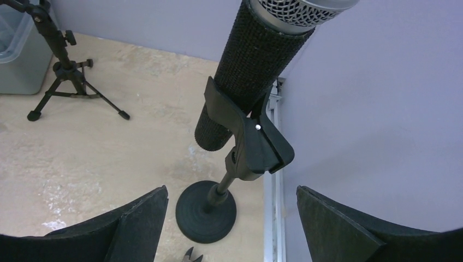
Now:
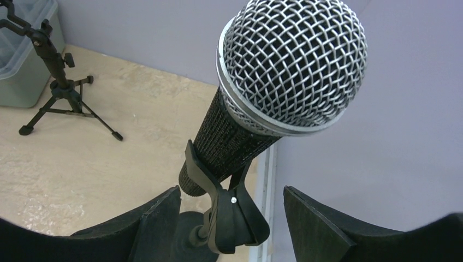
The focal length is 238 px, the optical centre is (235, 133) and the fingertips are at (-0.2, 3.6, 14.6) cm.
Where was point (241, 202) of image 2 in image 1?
[265, 129]
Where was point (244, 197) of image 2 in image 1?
[268, 124]
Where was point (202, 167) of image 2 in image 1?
[225, 97]
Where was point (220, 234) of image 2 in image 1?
[250, 156]
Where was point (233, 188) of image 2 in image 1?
[256, 117]
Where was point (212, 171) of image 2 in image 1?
[235, 101]
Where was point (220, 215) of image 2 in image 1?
[247, 140]
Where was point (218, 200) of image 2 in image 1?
[243, 128]
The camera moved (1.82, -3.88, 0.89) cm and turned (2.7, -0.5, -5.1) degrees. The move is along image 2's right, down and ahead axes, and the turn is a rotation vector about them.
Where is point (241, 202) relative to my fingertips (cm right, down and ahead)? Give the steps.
Match in image 1: (265, 129)
Lens distortion: small
Corrected for the turn = (265, 129) rotated by (-2.7, 0.5, 5.1) degrees = (267, 143)
Disparity in y = 143 - 202 = -59 px
Pixels from centre = 143 - 133 = 10 px
Depth = (focal length × move down - pixels from centre × move ahead) / disparity = (238 × (-3.88) - 10 × 0.89) / (-59) = (-923.44 - 8.9) / (-59) = -932.34 / (-59) = 15.8 cm
Right of the camera = (x - centre x) × depth / focal length = (241 - 235) × 15.8 / 238 = 0.4 cm
Down from the camera = (y - centre y) × depth / focal length = (202 - 133) × 15.8 / 238 = 4.6 cm
From the fingertips = (right, down, depth) - fingertips = (0.4, 4.6, 15.8) - (-0.2, 3.6, 14.6) = (0.6, 1.0, 1.2) cm
Between the fingers? maybe
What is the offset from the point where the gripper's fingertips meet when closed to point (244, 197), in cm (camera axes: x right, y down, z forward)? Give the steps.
Match in image 1: (268, 124)
Lens distortion: small
Corrected for the turn = (268, 124) rotated by (-2.7, 0.5, 5.1) degrees = (270, 138)
Disparity in y = 138 - 197 = -59 px
Pixels from centre = 138 - 133 = 5 px
Depth = (focal length × move down - pixels from centre × move ahead) / disparity = (238 × (-3.88) - 5 × 0.89) / (-59) = (-923.44 - 4.45) / (-59) = -927.89 / (-59) = 15.7 cm
Right of the camera = (x - centre x) × depth / focal length = (244 - 235) × 15.7 / 238 = 0.6 cm
Down from the camera = (y - centre y) × depth / focal length = (197 - 133) × 15.7 / 238 = 4.2 cm
From the fingertips = (right, down, depth) - fingertips = (0.6, 4.2, 15.7) - (-0.2, 3.6, 14.6) = (0.8, 0.6, 1.1) cm
Between the fingers? maybe
